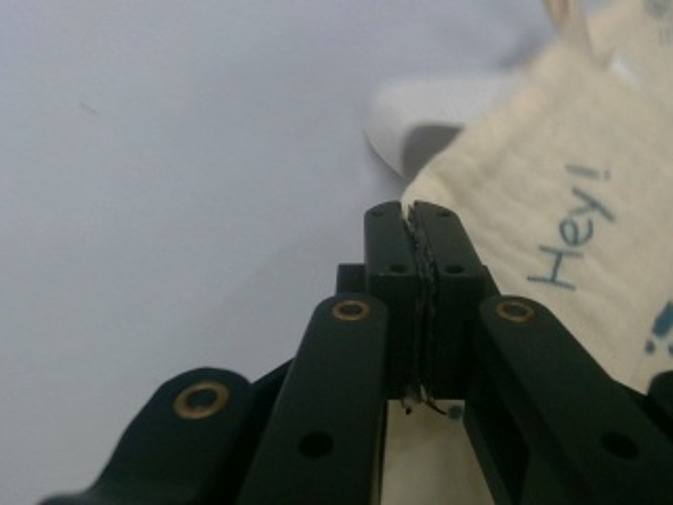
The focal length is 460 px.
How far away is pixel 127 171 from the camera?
0.495 feet

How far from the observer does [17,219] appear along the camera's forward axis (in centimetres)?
14.8

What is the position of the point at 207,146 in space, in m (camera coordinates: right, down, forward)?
(-0.041, -0.034, 0.151)

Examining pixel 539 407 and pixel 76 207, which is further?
pixel 76 207

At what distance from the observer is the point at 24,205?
0.15 meters

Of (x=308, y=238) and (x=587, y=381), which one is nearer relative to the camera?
(x=587, y=381)

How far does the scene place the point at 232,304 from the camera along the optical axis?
0.431 ft

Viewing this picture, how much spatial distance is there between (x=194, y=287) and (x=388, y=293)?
72mm

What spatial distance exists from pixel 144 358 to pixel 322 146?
0.266 ft

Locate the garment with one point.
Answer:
(667, 158)

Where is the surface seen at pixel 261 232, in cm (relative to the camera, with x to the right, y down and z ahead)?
(-2.2, -0.6, 13.8)

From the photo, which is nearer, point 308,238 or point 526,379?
point 526,379

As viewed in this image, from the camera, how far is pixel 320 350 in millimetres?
67

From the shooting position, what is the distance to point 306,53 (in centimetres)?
16.0

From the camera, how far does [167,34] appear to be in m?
0.17

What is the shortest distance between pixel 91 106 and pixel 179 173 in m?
0.04

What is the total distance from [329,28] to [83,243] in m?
0.11

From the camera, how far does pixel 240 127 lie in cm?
15.2
